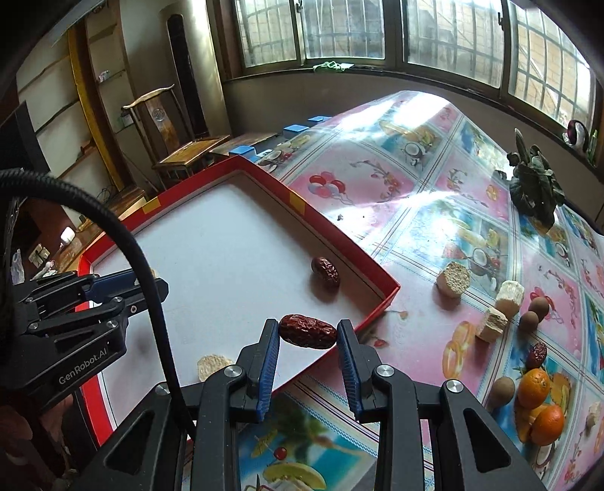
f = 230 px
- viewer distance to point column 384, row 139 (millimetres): 296
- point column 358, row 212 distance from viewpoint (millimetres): 256
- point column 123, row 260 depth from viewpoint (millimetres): 221
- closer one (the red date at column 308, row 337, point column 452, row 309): red date at column 308, row 337
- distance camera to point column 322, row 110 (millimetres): 1199
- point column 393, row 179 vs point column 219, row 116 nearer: point column 393, row 179
